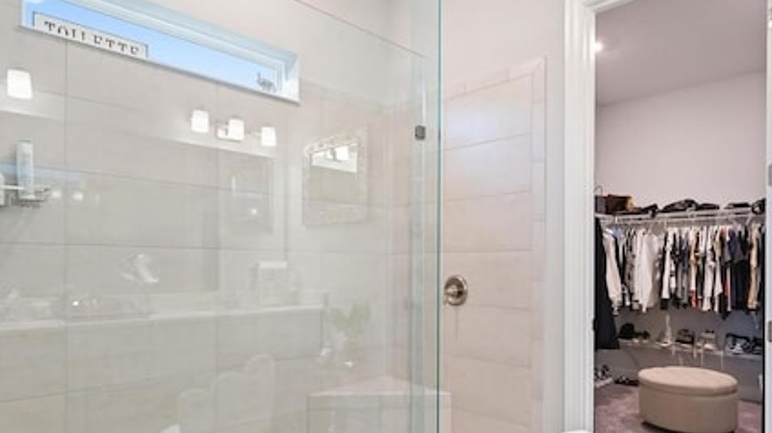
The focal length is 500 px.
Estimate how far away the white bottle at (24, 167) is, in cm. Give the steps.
Endpoints: (24, 140), (26, 201)
Physical size: about 20.6 cm
Size in pixels = sqrt((26 - 24)^2 + (201 - 140)^2) = 61 px
Distance = focal length * physical size / size in pixels = 500 * 20.6 / 61 = 168.9 cm
